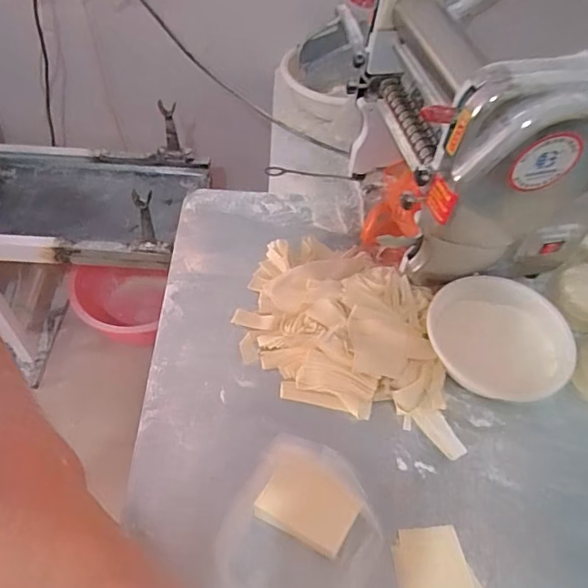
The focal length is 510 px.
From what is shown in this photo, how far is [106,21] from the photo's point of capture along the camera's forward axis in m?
1.10

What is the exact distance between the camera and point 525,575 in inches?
24.05

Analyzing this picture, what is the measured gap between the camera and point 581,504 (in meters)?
0.67

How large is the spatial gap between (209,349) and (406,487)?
0.33m

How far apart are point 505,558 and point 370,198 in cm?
63.0

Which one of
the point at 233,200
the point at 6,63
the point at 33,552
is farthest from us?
the point at 6,63

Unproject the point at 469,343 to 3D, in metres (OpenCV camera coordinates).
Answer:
(0.249, 0.071, 0.751)

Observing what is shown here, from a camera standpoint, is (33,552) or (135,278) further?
(135,278)

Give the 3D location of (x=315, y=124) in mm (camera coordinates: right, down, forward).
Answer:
(44, -373, 1133)

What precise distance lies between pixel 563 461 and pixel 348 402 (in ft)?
0.95

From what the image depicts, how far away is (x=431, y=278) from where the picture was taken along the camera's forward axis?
2.653 feet

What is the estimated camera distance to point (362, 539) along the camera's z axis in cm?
59.1

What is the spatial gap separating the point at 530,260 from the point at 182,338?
21.47 inches

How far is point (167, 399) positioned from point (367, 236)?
1.422 ft

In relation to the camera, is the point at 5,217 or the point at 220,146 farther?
the point at 220,146

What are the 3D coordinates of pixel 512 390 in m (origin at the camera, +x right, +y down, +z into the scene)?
(0.296, 0.131, 0.718)

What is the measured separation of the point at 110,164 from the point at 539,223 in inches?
42.51

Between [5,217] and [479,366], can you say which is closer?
[479,366]

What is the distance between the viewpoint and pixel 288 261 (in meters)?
0.85

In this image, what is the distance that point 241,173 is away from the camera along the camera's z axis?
1503 mm

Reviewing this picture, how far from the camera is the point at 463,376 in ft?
2.41

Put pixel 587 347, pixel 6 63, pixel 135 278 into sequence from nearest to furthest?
pixel 587 347 < pixel 6 63 < pixel 135 278

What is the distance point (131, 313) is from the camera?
1.79 meters
